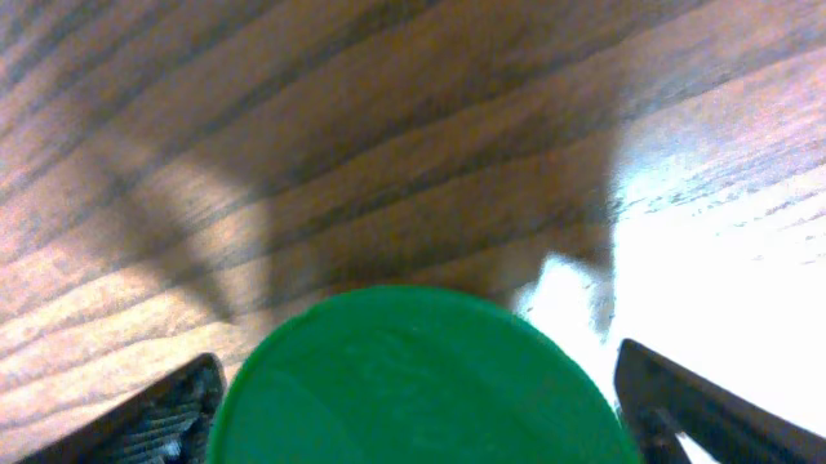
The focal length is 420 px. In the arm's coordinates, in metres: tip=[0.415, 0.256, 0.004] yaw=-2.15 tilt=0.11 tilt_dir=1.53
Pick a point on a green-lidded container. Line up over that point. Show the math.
Green-lidded container: pixel (405, 375)
Going straight down, the gripper lands at: (414, 341)
Offset right in the image ≈ 0.001 m
Offset up in the image ≈ 0.020 m (as if seen from straight overhead; perspective puts the point's pixel below the landing spot)
Image right, in the arm's axes = (cos(yaw), sin(yaw)) = (cos(-2.15), sin(-2.15)) = (-0.547, -0.837)
Image up, in the arm's axes = (-sin(yaw), cos(yaw)) = (0.837, -0.547)
Move = offset right * image right + offset up * image up = 0.001 * (-0.547, -0.837) + 0.020 * (0.837, -0.547) = (0.016, -0.012) m
New position = tip + move = (0.415, 0.256) + (0.016, -0.012) = (0.431, 0.244) m
Distance to move = sqrt(0.016^2 + (-0.012)^2) = 0.02000 m
Lined up before the move (within 0.02 m)? 0.02000 >= 0.02, so no
